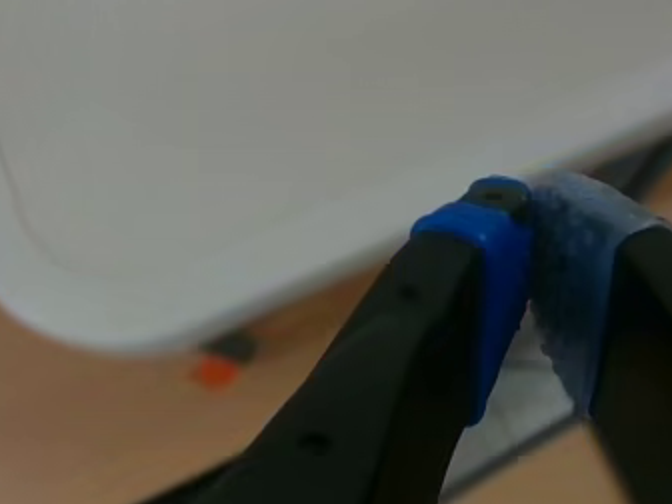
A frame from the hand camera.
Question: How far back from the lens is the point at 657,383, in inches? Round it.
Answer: Depth: 4 in.

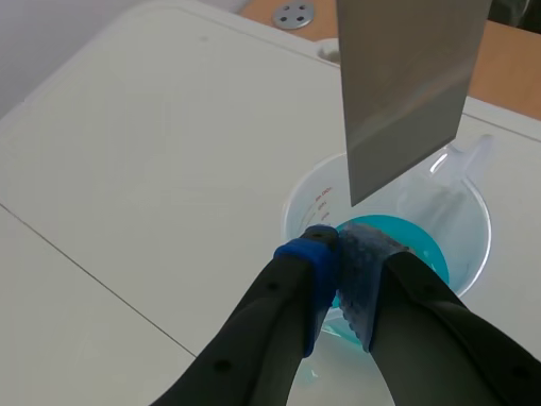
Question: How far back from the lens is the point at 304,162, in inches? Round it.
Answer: Depth: 13 in.

